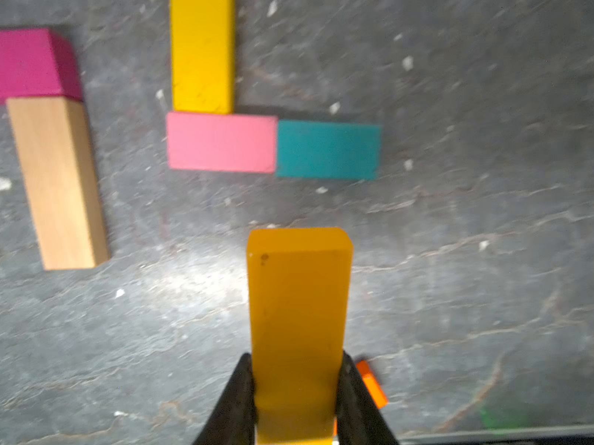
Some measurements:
Question: What's the depth of the point at 71,138 in this frame? Answer in a sentence.
Answer: That's 14 centimeters.

Question: What's the depth of the point at 226,35 in this frame? Answer in a sentence.
Answer: That's 14 centimeters.

Question: What's the depth of the point at 291,86 in this frame? Answer in a sentence.
Answer: That's 15 centimeters.

